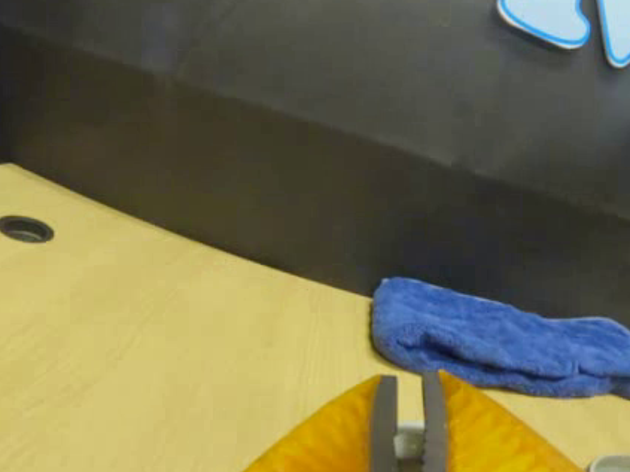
Prompt: The blue cloth located at (516, 344) vs point (300, 359): is the first one nearer the camera?
Response: No.

Prompt: Judging by depth only, is point (231, 225) nearer to the viewer than point (209, 341)?
Response: No.

Prompt: Depth reading at point (271, 236)?
Response: 53.5 cm.

Prompt: How much distance separates the camera from point (450, 249)?
Response: 53.2 cm.

Prompt: Say the depth of point (151, 180).
Response: 52.3 cm.

Prompt: How far into the scene is point (45, 2), counting from the camera?
Response: 44.9 cm.

